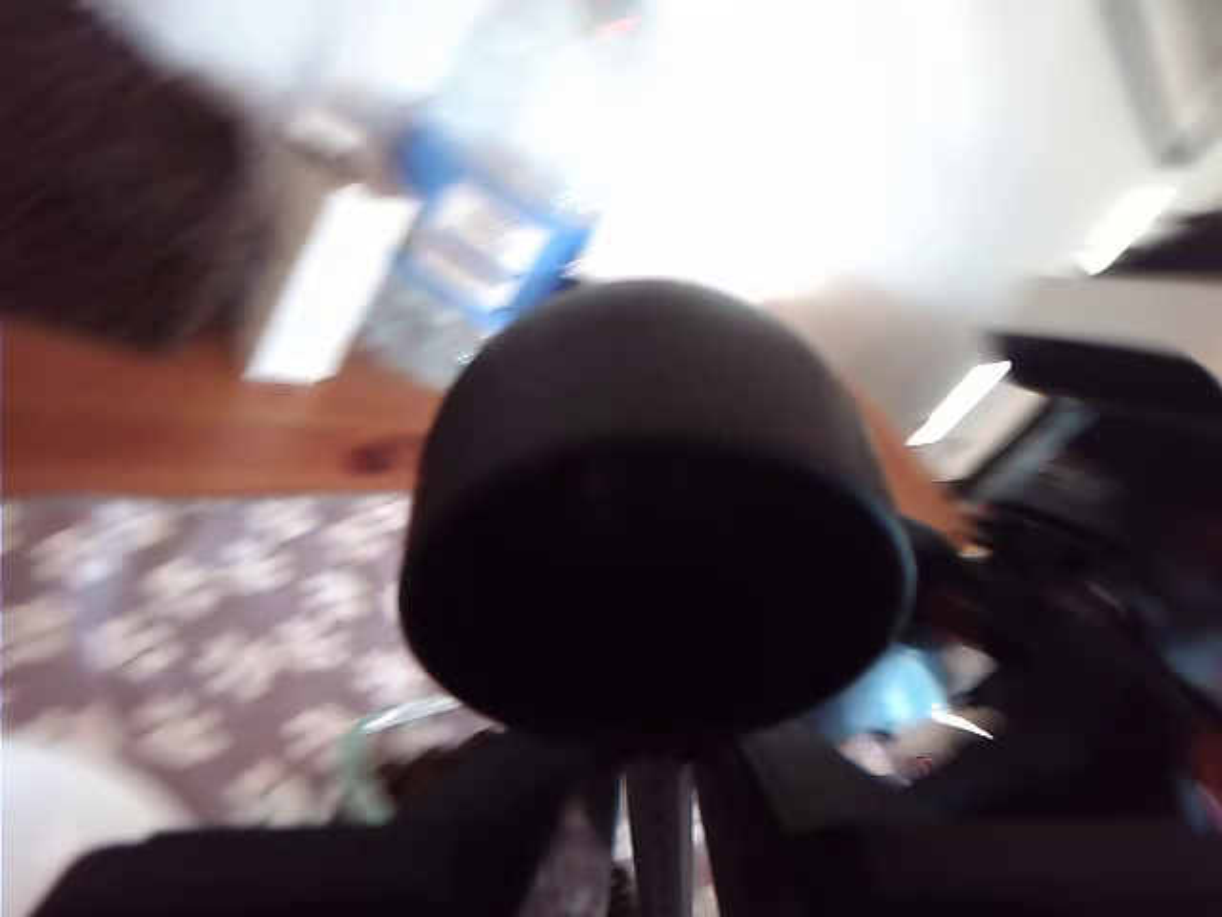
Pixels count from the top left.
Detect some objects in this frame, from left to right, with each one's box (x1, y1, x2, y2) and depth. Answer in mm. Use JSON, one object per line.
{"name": "dark brown furry object", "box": [0, 0, 256, 348], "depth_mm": 487}
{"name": "white box", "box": [239, 149, 422, 384], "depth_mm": 552}
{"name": "clear glass container", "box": [340, 693, 496, 825], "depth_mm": 436}
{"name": "blue plastic object", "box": [395, 122, 594, 332], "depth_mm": 638}

